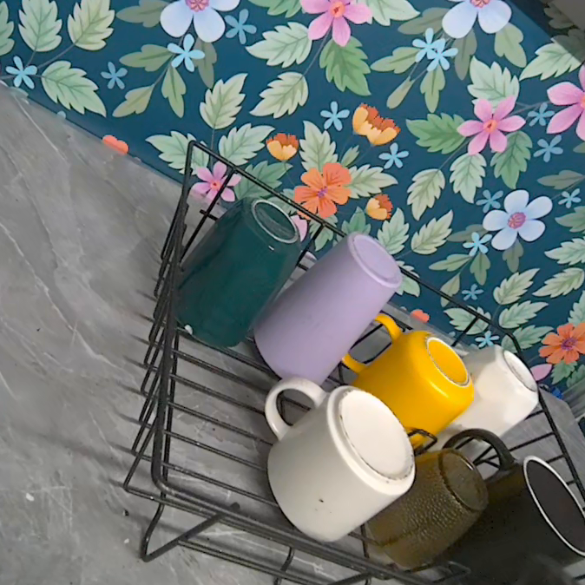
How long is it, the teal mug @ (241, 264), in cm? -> It comes to about 12.8cm.
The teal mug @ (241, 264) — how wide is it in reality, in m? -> I'd estimate 0.077m.
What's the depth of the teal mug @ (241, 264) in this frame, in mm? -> 473mm or so.
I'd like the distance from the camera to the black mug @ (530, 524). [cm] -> Depth: 46.0cm.
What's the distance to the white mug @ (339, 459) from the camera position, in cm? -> Somewhere near 40.5cm.
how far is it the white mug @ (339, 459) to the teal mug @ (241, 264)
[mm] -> approx 159mm
